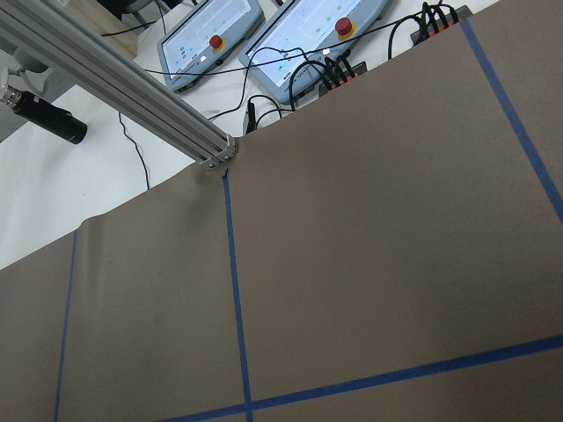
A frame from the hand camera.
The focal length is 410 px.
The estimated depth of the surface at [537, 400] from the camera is 353 millimetres.
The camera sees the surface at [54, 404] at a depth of 696 millimetres.
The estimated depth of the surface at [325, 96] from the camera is 609 millimetres.
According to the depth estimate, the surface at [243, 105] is 865 millimetres from the camera.
